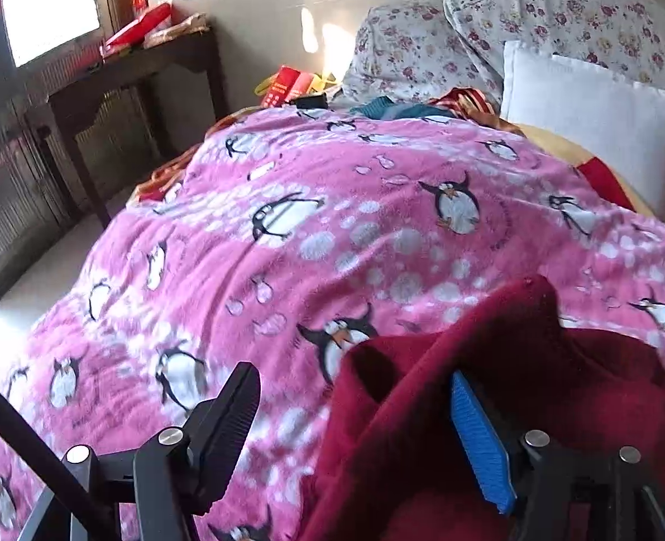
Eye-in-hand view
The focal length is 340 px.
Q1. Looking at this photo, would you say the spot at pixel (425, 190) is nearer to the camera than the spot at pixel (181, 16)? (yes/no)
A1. Yes

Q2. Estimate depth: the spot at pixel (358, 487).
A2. 4.0 inches

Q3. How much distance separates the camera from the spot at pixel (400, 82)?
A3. 26.9 inches

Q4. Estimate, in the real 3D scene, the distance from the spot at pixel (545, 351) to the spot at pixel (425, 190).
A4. 5.9 inches

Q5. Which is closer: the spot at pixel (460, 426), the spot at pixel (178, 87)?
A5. The spot at pixel (460, 426)

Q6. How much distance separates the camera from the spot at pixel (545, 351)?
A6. 4.5 inches

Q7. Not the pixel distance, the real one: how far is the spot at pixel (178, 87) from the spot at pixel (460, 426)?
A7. 83.9 inches

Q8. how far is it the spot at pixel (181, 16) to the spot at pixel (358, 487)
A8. 80.1 inches

